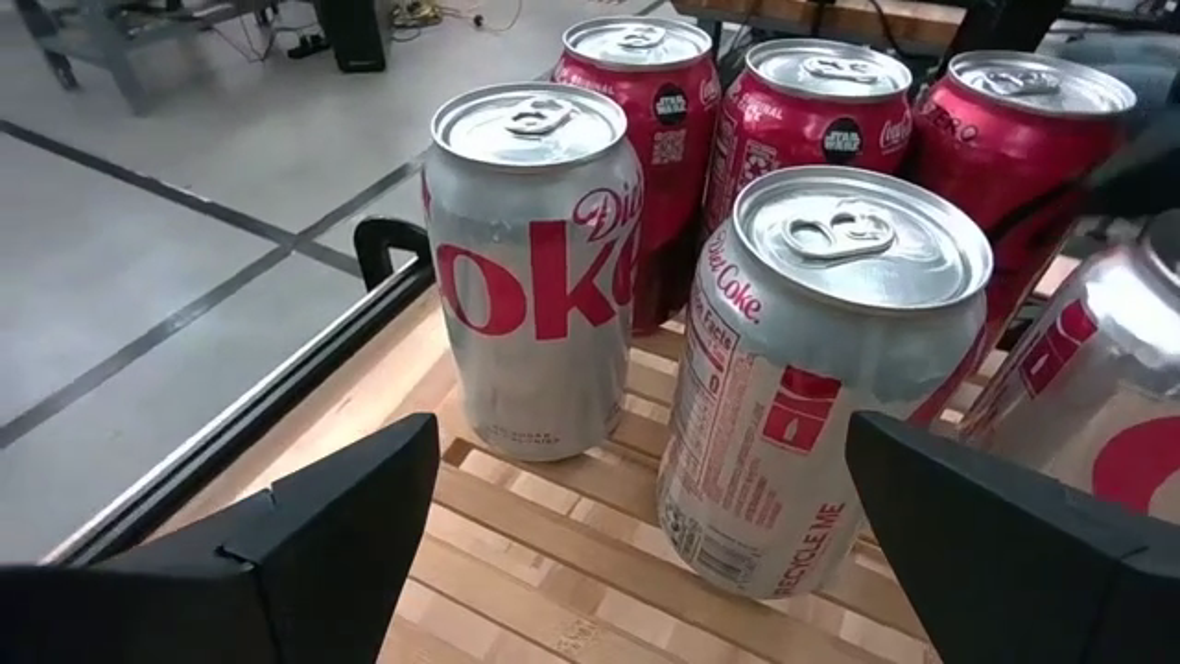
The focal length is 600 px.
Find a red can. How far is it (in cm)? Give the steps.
Pixel: (1018, 113)
Endpoints: (915, 135), (1070, 225)
Apparent size = √((1070 − 915)² + (225 − 135)²) = 179 px
Actual size ≈ 5.6 cm
Depth = focal length × actual size / apparent size = 600 × 5.6 / 179 = 18.8 cm
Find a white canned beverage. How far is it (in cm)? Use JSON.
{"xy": [845, 266], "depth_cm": 12.5}
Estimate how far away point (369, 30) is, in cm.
299.8
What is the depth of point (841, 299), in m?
0.118
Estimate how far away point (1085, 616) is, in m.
0.062
